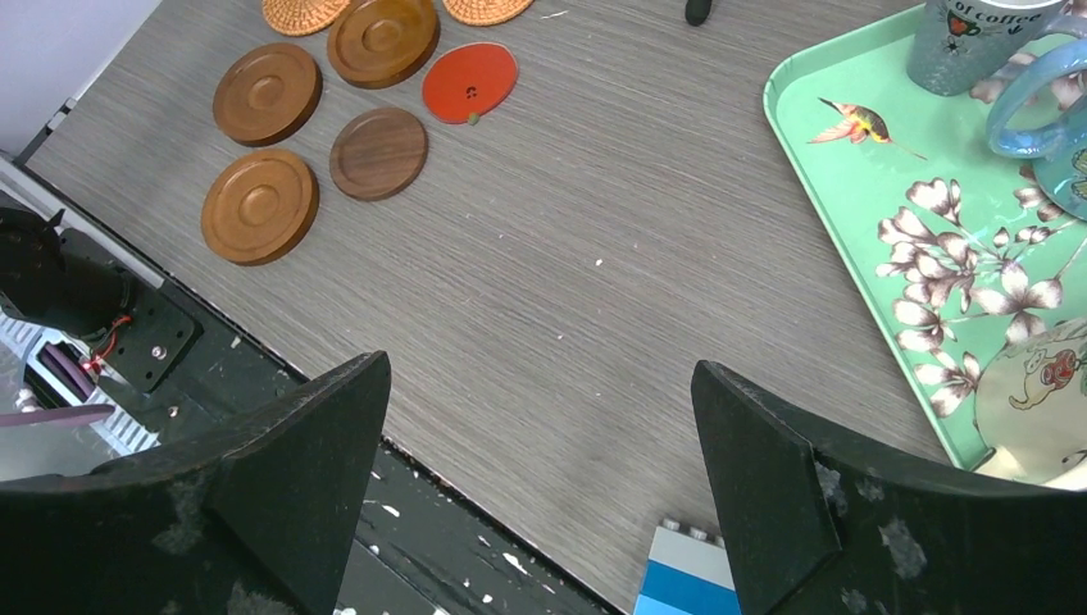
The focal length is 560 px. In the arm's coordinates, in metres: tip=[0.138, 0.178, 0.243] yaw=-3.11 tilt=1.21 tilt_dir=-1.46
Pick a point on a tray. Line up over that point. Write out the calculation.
Tray: at (960, 246)
Where the gripper would land: (619, 445)
Error right in the image ≈ 0.227 m
Error up in the image ≈ 0.121 m
Image right, in the arm's axes = (cos(yaw), sin(yaw)) = (cos(-3.11), sin(-3.11)) = (-1.000, -0.032)
Image up, in the arm's axes = (-sin(yaw), cos(yaw)) = (0.032, -1.000)
Move = error right · image right + error up · image up = 0.227 · (-1.000, -0.032) + 0.121 · (0.032, -1.000) = (-0.223, -0.128) m
New position = tip + move = (0.138, 0.178) + (-0.223, -0.128) = (-0.085, 0.050) m
Distance to move = √((-0.223)² + (-0.128)²) = 0.257 m
Lined up before the move (within 0.02 m)? 0.257 ≥ 0.02, so no
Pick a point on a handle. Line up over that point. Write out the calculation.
Handle: at (1017, 144)
Where the gripper would land: (619, 445)
Error right in the image ≈ 0.256 m
Error up in the image ≈ 0.173 m
Image right, in the arm's axes = (cos(yaw), sin(yaw)) = (cos(-3.11), sin(-3.11)) = (-1.000, -0.032)
Image up, in the arm's axes = (-sin(yaw), cos(yaw)) = (0.032, -1.000)
Move = error right · image right + error up · image up = 0.256 · (-1.000, -0.032) + 0.173 · (0.032, -1.000) = (-0.250, -0.181) m
New position = tip + move = (0.138, 0.178) + (-0.250, -0.181) = (-0.112, -0.003) m
Distance to move = √((-0.250)² + (-0.181)²) = 0.309 m
Lined up before the move (within 0.02 m)? 0.309 ≥ 0.02, so no
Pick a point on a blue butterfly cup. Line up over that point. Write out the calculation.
Blue butterfly cup: at (1051, 144)
Where the gripper would land: (619, 445)
Error right in the image ≈ 0.271 m
Error up in the image ≈ 0.170 m
Image right, in the arm's axes = (cos(yaw), sin(yaw)) = (cos(-3.11), sin(-3.11)) = (-1.000, -0.032)
Image up, in the arm's axes = (-sin(yaw), cos(yaw)) = (0.032, -1.000)
Move = error right · image right + error up · image up = 0.271 · (-1.000, -0.032) + 0.170 · (0.032, -1.000) = (-0.266, -0.179) m
New position = tip + move = (0.138, 0.178) + (-0.266, -0.179) = (-0.128, -0.001) m
Distance to move = √((-0.266)² + (-0.179)²) = 0.321 m
Lined up before the move (within 0.02 m)? 0.321 ≥ 0.02, so no
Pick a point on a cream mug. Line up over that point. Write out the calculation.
Cream mug: at (1032, 387)
Where the gripper would land: (619, 445)
Error right in the image ≈ 0.214 m
Error up in the image ≈ 0.019 m
Image right, in the arm's axes = (cos(yaw), sin(yaw)) = (cos(-3.11), sin(-3.11)) = (-1.000, -0.032)
Image up, in the arm's axes = (-sin(yaw), cos(yaw)) = (0.032, -1.000)
Move = error right · image right + error up · image up = 0.214 · (-1.000, -0.032) + 0.019 · (0.032, -1.000) = (-0.213, -0.026) m
New position = tip + move = (0.138, 0.178) + (-0.213, -0.026) = (-0.075, 0.152) m
Distance to move = √((-0.213)² + (-0.026)²) = 0.215 m
Lined up before the move (within 0.02 m)? 0.215 ≥ 0.02, so no
